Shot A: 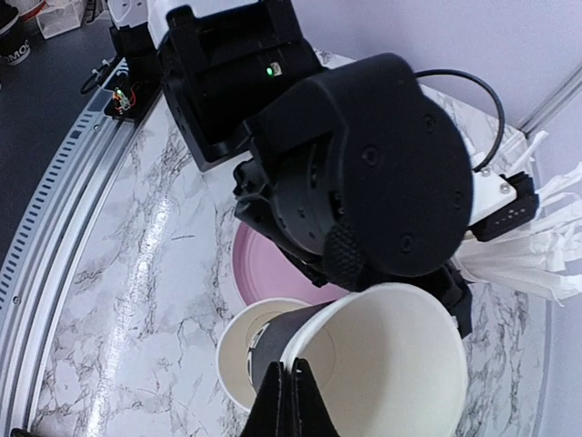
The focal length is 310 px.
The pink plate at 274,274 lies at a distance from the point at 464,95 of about 22.1 in.
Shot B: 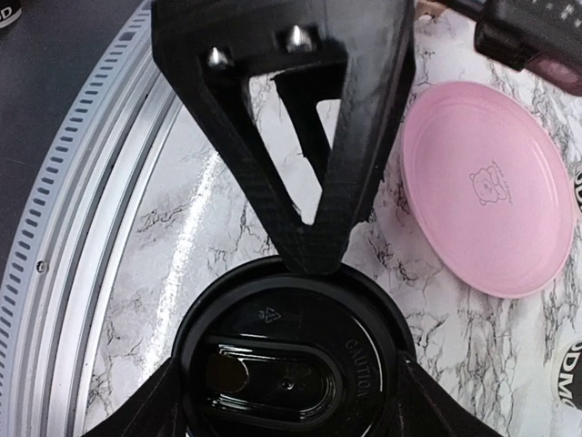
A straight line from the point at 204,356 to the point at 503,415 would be 10.6 in long.
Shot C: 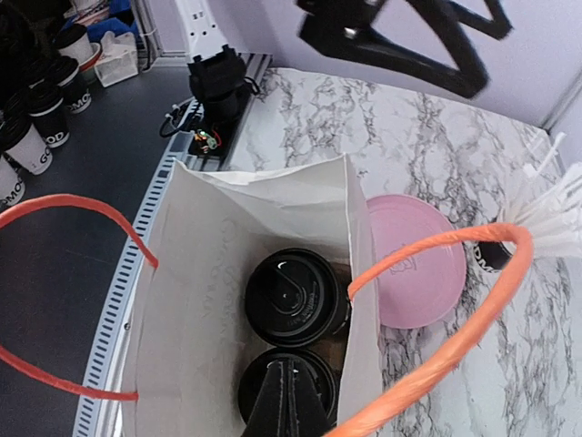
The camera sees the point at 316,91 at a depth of 23.5 in.
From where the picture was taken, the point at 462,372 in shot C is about 13.8 in away.
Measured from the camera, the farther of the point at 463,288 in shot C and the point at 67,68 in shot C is the point at 67,68 in shot C.
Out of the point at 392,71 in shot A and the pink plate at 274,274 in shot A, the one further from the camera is the pink plate at 274,274 in shot A.
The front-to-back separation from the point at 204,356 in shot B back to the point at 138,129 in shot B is 6.3 in.
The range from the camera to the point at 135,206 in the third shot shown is 18.8 in.
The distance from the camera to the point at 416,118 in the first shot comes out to 3.4 in.
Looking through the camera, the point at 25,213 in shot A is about 13.4 in away.
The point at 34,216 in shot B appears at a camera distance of 8.9 in.
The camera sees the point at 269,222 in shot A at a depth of 6.2 in.
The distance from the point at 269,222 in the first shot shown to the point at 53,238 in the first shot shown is 13.7 in.
